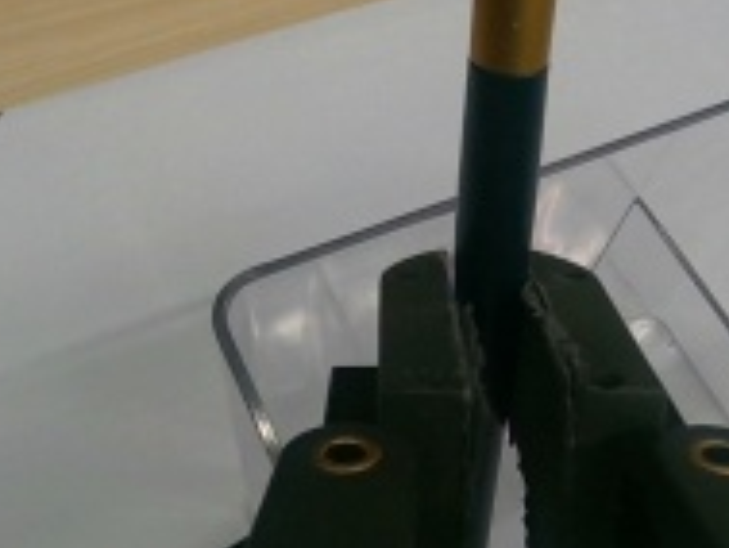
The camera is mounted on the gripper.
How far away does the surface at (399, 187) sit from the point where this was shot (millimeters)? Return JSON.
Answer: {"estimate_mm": 256}
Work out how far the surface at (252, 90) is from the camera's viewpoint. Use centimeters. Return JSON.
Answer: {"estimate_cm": 27.1}
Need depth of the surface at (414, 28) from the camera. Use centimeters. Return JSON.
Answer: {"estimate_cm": 28.9}
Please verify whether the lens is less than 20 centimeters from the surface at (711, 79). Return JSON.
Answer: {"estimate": false}
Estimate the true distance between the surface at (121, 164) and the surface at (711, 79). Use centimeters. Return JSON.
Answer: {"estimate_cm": 20.0}
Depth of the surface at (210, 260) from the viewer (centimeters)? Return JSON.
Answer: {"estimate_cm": 24.0}
